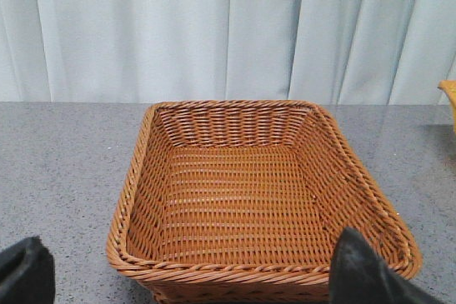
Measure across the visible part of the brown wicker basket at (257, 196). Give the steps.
Physical size ≈ 24.4 cm
Opposite edges: (117, 205), (386, 197)
Size in the image = √((386 − 117)² + (205 − 197)²) = 269 px
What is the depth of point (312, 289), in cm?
31.7
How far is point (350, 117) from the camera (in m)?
0.709
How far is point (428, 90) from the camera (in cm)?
75.2
